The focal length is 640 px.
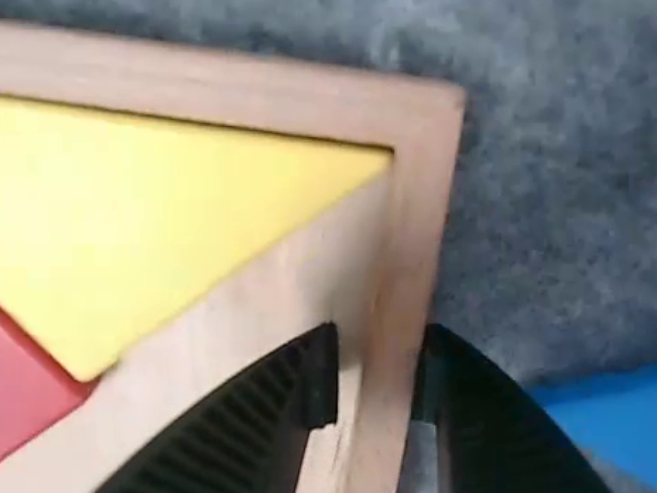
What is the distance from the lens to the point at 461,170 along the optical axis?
11.2cm

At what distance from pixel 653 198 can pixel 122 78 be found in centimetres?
9.2

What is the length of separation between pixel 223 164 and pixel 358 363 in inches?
1.83

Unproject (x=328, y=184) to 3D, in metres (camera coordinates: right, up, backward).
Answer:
(0.000, 0.010, -0.104)

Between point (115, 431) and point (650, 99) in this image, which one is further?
point (115, 431)

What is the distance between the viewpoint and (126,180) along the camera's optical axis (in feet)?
0.35

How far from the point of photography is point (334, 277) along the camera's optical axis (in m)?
0.12

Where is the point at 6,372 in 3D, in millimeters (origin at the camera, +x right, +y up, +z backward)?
(-58, -23, -120)

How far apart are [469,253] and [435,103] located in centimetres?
3.2

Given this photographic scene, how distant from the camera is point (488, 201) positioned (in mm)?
114

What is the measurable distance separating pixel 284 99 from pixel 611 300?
0.238 ft

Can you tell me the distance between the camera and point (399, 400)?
0.388 ft

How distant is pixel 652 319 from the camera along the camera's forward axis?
4.72 inches

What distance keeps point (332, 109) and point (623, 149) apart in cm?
5.2

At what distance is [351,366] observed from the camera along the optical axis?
12.4 centimetres

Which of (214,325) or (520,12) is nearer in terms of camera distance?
(520,12)

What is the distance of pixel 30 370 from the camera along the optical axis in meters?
0.12

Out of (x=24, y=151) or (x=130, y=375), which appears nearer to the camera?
(x=24, y=151)

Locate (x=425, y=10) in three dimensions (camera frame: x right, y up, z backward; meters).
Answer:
(0.016, 0.038, -0.103)

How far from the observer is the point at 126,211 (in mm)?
107

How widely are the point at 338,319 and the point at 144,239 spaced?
37 mm
